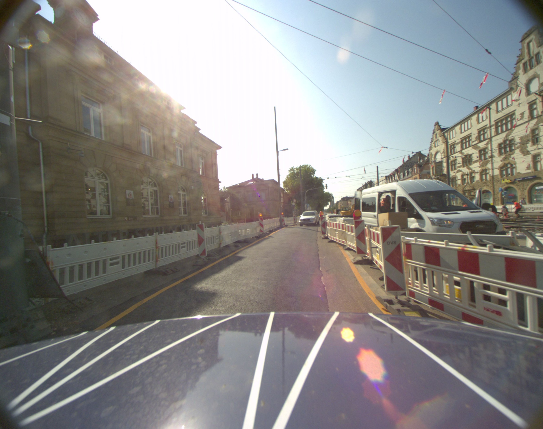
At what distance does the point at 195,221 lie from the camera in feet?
59.1

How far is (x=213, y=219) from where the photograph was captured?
22.1 metres

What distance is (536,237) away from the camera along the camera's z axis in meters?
9.97

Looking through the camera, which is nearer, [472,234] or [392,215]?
[472,234]

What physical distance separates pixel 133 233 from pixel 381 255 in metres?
13.3

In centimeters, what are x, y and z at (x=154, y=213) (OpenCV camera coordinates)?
(-898, -25, 1445)

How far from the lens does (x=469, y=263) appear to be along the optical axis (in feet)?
9.46

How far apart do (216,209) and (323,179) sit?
4266 cm

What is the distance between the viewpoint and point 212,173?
74.1 ft

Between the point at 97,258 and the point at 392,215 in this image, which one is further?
the point at 392,215

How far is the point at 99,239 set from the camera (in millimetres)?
9742

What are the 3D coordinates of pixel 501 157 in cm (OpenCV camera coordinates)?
(3701, -957, 3083)

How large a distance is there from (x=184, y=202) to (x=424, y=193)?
17307mm

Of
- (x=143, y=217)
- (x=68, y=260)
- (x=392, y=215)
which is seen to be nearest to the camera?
(x=68, y=260)

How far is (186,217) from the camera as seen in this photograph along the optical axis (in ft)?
55.3

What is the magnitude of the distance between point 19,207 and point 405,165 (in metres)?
86.1

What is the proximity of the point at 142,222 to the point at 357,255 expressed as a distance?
13.2 meters

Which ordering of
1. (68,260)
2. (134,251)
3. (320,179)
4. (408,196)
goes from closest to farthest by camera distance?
(68,260) → (134,251) → (408,196) → (320,179)

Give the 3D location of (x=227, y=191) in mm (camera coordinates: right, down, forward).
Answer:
(-10703, -5990, 45412)

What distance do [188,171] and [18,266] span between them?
1587 cm

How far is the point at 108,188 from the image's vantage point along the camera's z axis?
36.2 ft

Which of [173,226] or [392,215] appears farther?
[173,226]

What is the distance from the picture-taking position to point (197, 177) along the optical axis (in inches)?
766
